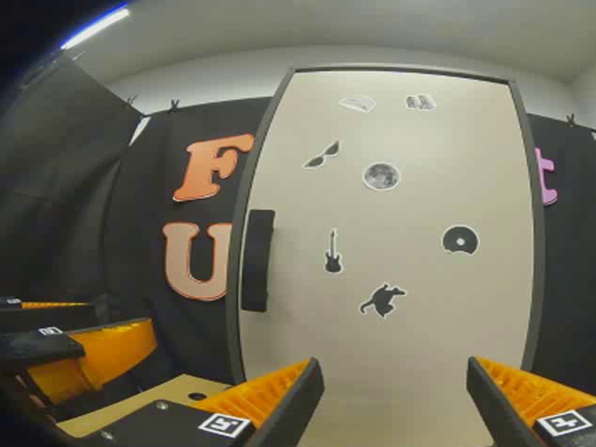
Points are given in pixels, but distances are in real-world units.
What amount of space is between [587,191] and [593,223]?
5.65 inches

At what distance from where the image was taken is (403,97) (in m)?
0.392

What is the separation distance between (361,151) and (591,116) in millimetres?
2101

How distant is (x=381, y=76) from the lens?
41.6 centimetres

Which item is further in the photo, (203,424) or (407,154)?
(407,154)

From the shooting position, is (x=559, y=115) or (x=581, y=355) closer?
(x=581, y=355)

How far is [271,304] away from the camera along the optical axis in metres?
0.357

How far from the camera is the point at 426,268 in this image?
31.7 cm

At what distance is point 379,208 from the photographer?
1.155ft

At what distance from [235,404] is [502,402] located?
0.334ft

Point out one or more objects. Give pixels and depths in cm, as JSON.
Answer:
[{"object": "black vertical handle", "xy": [256, 260], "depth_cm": 35.4}]

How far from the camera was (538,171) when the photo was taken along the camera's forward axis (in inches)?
11.57

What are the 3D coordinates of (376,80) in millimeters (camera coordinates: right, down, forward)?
(104, -257, 415)

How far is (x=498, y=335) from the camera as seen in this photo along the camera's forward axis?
27.0cm

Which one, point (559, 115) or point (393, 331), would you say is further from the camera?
point (559, 115)

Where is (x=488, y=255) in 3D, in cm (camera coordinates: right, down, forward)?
(22.0, 4.0, 29.7)

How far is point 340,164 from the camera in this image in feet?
1.258

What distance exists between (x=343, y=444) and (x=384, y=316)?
214mm
